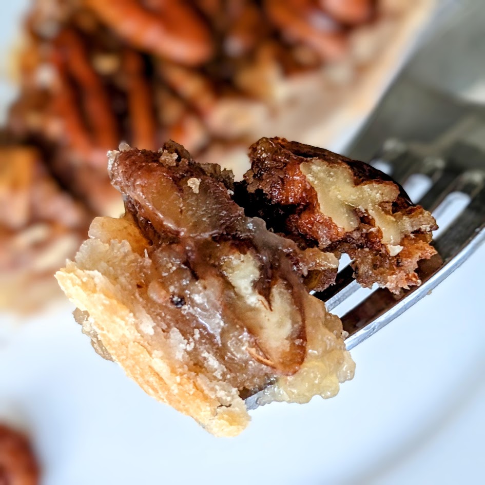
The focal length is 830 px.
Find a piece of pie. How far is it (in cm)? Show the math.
Location: (210, 290)
Edges: (110, 175), (330, 395)
Size in the image = sqrt((330 - 110)^2 + (395 - 175)^2) = 311 px
Physical size: about 3.2 cm
Distance from the camera = focal length * physical size / size in the image = 830 * 3.2 / 311 = 8.5 cm
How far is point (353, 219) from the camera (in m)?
0.087
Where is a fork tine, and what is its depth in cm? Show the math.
Location: (429, 269)
Edges: (348, 348), (483, 185)
Size in the image = sqrt((483 - 348)^2 + (348 - 185)^2) = 212 px
Physical size: about 2.6 cm
Distance from the camera = focal length * physical size / size in the image = 830 * 2.6 / 212 = 10.2 cm
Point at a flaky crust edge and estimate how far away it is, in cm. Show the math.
Location: (141, 360)
Edges: (58, 271), (234, 435)
Size in the image = sqrt((234 - 58)^2 + (435 - 271)^2) = 241 px
Physical size: about 2.5 cm
Distance from the camera = focal length * physical size / size in the image = 830 * 2.5 / 241 = 8.6 cm
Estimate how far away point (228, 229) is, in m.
0.085
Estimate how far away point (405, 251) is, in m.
0.089
